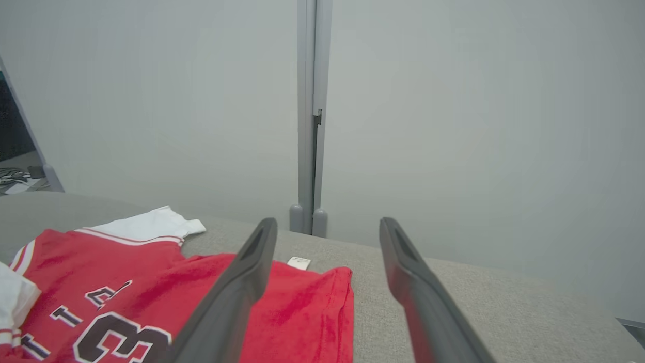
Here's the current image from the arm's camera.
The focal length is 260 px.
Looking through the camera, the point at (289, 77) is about 586 mm away.
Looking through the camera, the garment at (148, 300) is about 230 mm away.
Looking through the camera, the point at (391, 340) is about 228 mm away.
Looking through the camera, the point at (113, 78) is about 695 mm away.
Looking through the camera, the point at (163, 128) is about 720 mm away.
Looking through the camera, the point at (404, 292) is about 76 mm away.
